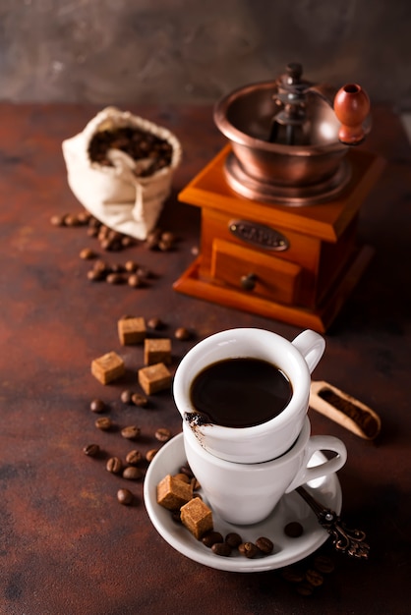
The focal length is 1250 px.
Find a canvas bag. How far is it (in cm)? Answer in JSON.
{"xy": [119, 178], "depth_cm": 100.0}
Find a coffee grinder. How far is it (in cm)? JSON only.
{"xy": [283, 200], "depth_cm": 89.5}
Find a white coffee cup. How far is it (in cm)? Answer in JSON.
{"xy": [260, 479], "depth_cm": 71.9}
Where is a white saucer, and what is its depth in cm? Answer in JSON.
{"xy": [248, 533], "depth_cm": 76.1}
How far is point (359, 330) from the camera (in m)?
0.920
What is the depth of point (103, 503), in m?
0.793
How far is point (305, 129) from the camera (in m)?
0.925
